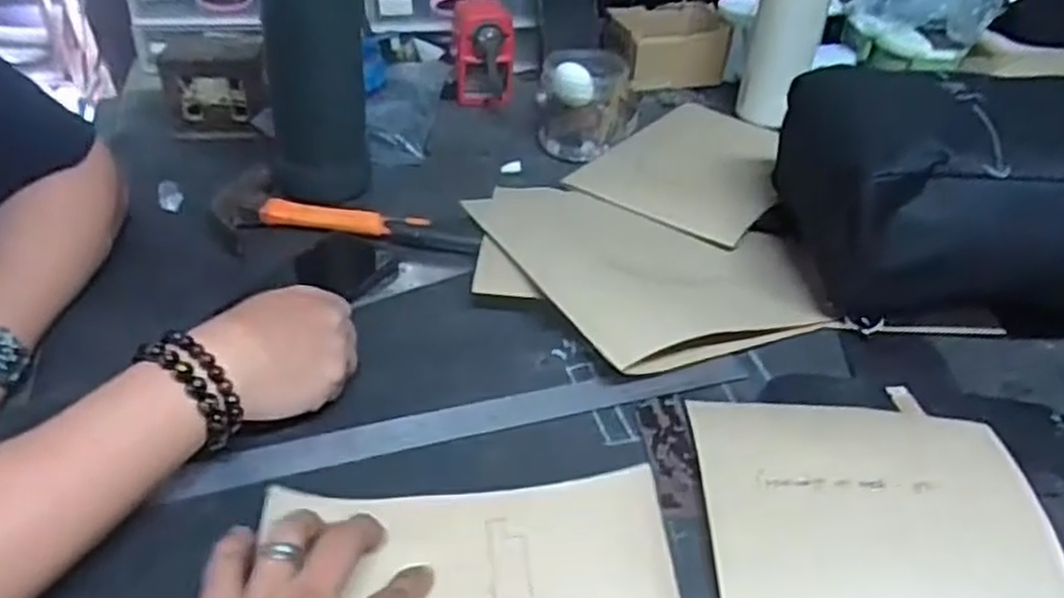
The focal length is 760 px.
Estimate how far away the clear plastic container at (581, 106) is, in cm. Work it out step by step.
Edge pixels: (585, 48), (585, 162)
True span ≈ 13.3 cm
Apparent span = 162 - 48 = 114 px
Depth = focal length * true span / apparent span = 760 * 13.3 / 114 = 88.7 cm
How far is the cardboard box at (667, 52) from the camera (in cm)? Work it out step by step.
Edge pixels: (603, 43), (732, 32)
True span ≈ 18.2 cm
Apparent span = sqrt((732 - 603)^2 + (43 - 32)^2) = 129 px
Depth = focal length * true span / apparent span = 760 * 18.2 / 129 = 107.2 cm
